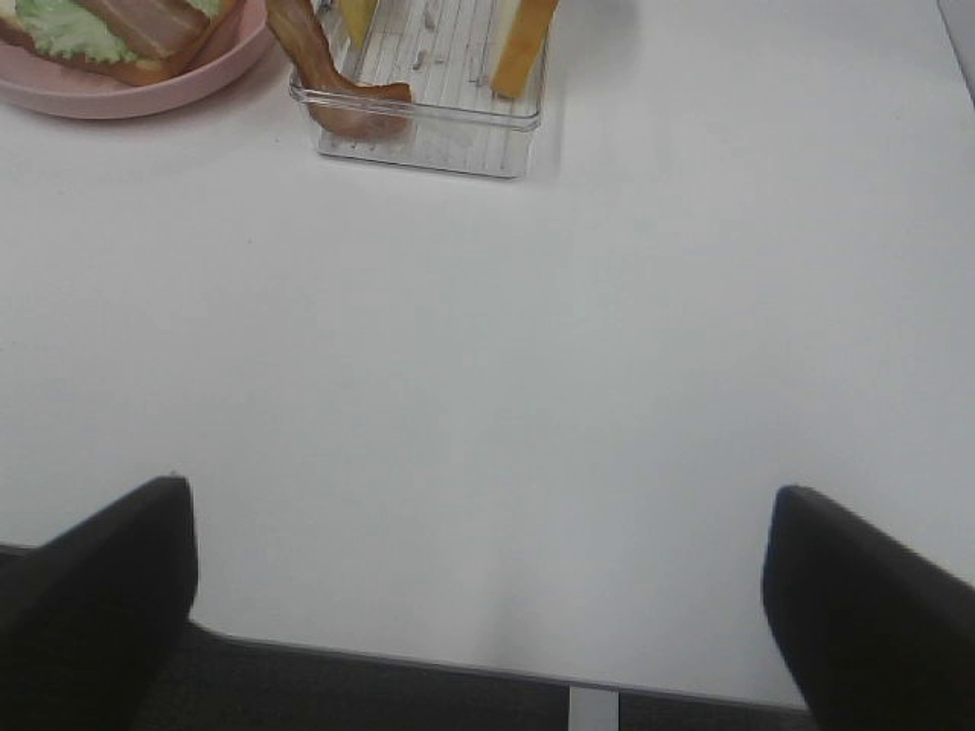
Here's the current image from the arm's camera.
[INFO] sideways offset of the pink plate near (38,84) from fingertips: Left 0.25 metres.
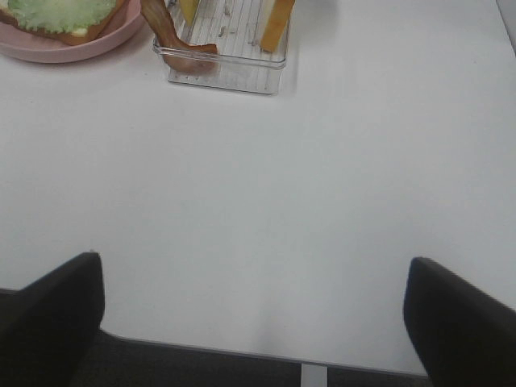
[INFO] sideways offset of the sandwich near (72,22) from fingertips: Left 0.19 metres.
